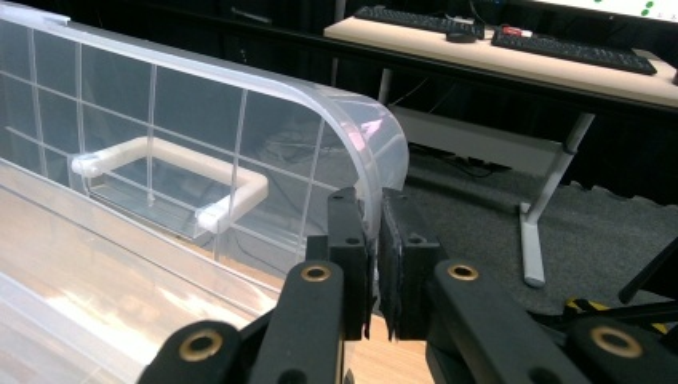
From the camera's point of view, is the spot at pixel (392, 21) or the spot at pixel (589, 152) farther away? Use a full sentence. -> Looking at the spot at pixel (589, 152) and the spot at pixel (392, 21), the one further back is the spot at pixel (589, 152).
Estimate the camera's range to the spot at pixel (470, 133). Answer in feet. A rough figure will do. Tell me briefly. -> The spot at pixel (470, 133) sits 5 ft from the camera.
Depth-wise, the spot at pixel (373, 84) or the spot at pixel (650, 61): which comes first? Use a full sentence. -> Of the spot at pixel (373, 84) and the spot at pixel (650, 61), nearest the camera position is the spot at pixel (650, 61).
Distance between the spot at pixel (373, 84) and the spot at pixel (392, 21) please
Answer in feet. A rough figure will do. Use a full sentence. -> distance from the spot at pixel (373, 84) to the spot at pixel (392, 21) is roughly 2 ft
